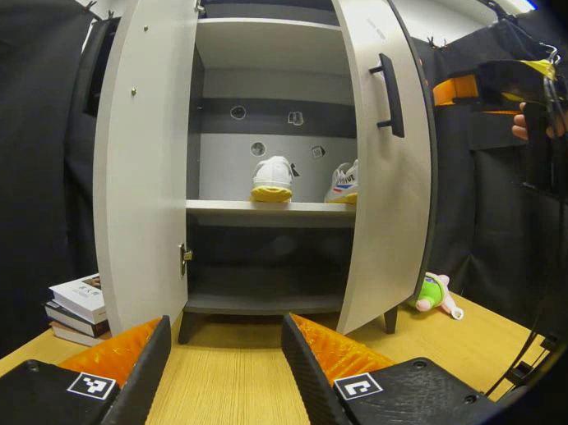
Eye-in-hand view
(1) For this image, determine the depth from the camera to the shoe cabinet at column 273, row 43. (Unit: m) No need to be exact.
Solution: Estimated at 0.52 meters.
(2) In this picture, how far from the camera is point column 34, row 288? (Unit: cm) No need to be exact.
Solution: Close to 50 centimeters.
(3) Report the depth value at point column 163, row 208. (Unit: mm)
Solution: That's 326 millimeters.
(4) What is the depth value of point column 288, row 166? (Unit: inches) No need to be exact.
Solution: 17 inches from the camera.
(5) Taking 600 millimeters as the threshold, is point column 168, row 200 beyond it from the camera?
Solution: no
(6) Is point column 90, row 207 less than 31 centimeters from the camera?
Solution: no
